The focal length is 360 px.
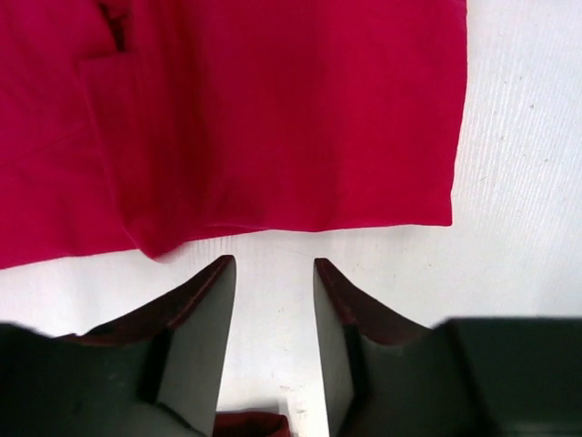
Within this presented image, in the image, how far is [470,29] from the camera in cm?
19.7

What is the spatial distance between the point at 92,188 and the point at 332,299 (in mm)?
163

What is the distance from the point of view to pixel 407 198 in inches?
8.21

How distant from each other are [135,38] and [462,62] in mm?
168

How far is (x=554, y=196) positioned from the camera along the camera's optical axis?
0.244 metres

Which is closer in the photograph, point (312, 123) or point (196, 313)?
point (196, 313)

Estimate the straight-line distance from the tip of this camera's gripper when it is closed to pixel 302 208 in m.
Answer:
0.062

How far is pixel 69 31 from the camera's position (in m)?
0.168

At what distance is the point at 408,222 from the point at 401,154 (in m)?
0.041

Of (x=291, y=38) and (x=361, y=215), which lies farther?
(x=361, y=215)

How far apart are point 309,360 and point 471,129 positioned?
195mm

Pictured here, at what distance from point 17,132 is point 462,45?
23.6 centimetres

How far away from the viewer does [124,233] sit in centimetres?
20.8

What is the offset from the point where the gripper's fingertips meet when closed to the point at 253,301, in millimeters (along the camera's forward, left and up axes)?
(92, 18, -36)

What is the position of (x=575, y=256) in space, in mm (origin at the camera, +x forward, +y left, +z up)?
(266, -218, -24)

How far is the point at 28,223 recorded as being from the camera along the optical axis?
199mm

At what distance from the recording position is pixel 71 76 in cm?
17.6

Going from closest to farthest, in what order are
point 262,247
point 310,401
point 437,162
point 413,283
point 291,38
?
point 291,38 < point 437,162 < point 262,247 < point 413,283 < point 310,401

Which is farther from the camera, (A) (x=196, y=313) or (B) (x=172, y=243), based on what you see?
(B) (x=172, y=243)

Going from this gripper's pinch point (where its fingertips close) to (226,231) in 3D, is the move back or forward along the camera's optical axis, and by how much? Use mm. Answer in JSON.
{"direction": "forward", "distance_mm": 61}

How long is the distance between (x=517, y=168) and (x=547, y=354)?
24.2 cm

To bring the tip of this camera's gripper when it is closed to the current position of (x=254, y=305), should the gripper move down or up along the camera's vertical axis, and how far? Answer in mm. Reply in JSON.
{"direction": "down", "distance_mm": 38}

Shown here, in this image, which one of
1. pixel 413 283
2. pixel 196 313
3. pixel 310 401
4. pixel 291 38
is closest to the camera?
pixel 196 313

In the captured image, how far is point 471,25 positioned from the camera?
19.6 cm

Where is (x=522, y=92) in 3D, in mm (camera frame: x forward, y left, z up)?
(214, -143, 80)

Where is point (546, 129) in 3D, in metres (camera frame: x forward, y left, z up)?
(0.225, -0.167, 0.061)

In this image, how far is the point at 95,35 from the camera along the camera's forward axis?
0.170 m
